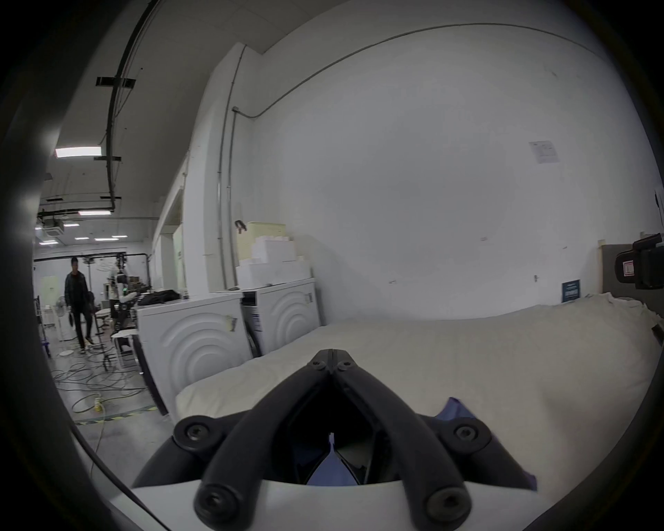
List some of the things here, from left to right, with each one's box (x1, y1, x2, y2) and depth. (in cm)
1. white washing machine: [136, 292, 252, 422], 66.4 cm
2. white foam box: [236, 260, 311, 289], 111.0 cm
3. yellow box: [236, 222, 286, 261], 142.5 cm
4. white washing machine: [242, 278, 320, 355], 116.7 cm
5. white foam box: [251, 237, 297, 263], 124.1 cm

